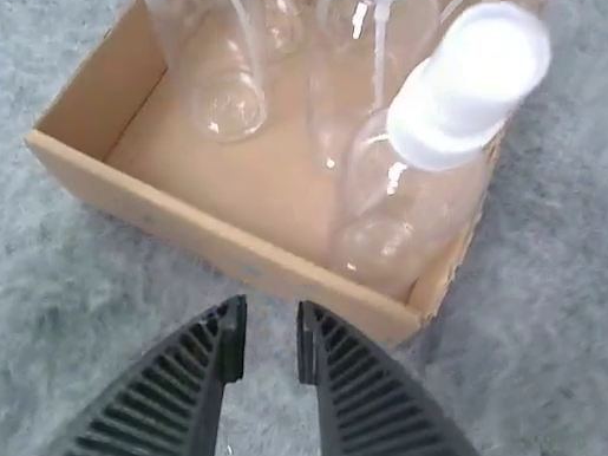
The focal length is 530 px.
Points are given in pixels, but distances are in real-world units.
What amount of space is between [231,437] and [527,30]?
174 mm

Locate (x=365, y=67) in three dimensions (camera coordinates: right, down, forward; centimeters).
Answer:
(2.2, -5.7, 19.0)

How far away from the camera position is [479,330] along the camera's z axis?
0.22 m

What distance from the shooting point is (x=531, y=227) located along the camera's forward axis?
24.5cm

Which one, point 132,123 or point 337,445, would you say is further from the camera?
point 132,123

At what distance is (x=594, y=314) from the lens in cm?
22.8

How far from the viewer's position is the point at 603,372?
0.22 meters

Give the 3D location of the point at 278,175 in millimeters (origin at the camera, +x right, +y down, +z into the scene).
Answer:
(-12, -25, 254)

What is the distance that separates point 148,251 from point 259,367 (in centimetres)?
7.2

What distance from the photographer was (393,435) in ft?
0.30

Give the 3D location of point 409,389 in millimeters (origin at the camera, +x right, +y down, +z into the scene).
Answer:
(20, 31, 101)

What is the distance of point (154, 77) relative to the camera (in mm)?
260

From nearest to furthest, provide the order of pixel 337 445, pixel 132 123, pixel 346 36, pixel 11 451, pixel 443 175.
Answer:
pixel 337 445 → pixel 443 175 → pixel 346 36 → pixel 11 451 → pixel 132 123

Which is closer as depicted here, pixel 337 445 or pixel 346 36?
pixel 337 445

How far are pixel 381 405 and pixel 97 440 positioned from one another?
0.161 ft

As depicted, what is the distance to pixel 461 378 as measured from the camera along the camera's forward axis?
216 mm

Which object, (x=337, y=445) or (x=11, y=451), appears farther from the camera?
(x=11, y=451)

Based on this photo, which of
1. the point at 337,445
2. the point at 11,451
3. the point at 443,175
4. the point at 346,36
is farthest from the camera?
the point at 11,451

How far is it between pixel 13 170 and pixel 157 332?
0.11 meters

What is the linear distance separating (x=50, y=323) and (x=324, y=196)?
13.0 cm

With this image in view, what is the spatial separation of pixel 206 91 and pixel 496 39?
19.9 centimetres

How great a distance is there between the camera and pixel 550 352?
221 millimetres

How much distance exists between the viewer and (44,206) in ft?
0.81
